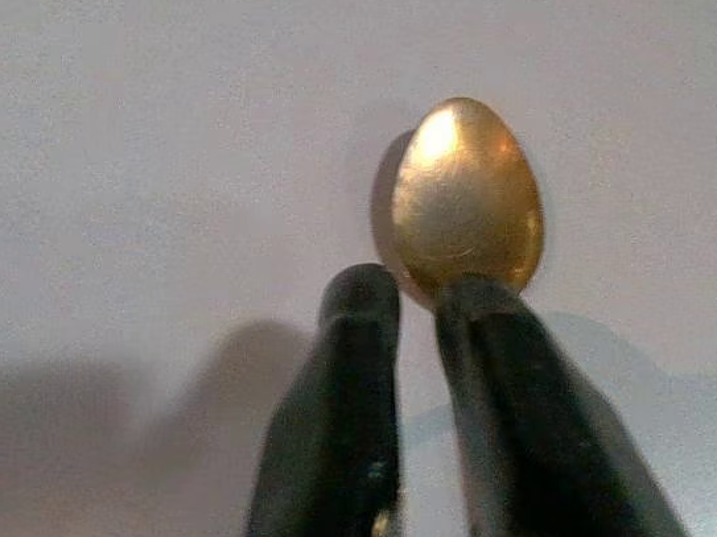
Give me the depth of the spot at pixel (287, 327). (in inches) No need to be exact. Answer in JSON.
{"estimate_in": 5}

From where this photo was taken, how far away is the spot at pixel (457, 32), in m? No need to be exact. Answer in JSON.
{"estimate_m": 0.17}

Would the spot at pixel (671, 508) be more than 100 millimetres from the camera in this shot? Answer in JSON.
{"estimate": false}

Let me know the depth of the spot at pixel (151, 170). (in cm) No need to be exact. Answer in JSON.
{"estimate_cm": 15}

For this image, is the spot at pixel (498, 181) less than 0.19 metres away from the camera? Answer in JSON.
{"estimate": true}

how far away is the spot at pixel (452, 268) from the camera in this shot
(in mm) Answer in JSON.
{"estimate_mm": 129}

